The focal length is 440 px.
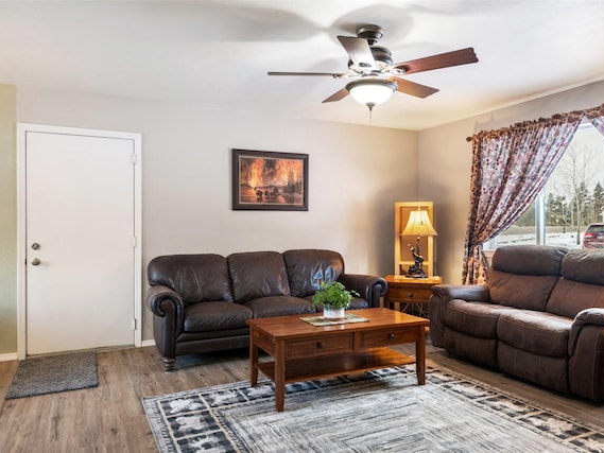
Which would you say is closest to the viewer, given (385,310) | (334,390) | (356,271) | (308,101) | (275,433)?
(275,433)

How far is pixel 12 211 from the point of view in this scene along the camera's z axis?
155 inches

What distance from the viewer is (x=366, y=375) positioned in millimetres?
3464

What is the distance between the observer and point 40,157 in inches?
159

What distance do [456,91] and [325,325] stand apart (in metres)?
2.59

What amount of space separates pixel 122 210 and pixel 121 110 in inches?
38.4

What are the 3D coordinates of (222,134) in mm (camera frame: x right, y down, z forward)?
(-854, -991, 4775)

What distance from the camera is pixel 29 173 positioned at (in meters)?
3.99

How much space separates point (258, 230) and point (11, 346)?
2526 millimetres

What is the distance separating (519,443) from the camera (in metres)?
2.37

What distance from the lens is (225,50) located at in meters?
3.17

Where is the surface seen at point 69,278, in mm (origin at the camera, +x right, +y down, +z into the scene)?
(-2162, 484, 4146)

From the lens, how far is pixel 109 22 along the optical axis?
2722 mm

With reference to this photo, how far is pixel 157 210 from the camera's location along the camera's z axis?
448cm

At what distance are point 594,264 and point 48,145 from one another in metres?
4.74

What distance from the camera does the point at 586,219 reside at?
13.3 ft

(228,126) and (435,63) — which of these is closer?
(435,63)

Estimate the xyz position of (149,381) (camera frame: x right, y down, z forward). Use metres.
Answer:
(-1.17, 1.18, 3.39)

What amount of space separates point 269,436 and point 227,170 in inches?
118

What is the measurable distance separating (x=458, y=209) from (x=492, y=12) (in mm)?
3004

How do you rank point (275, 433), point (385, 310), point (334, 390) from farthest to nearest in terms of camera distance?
point (385, 310)
point (334, 390)
point (275, 433)

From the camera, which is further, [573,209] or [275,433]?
[573,209]
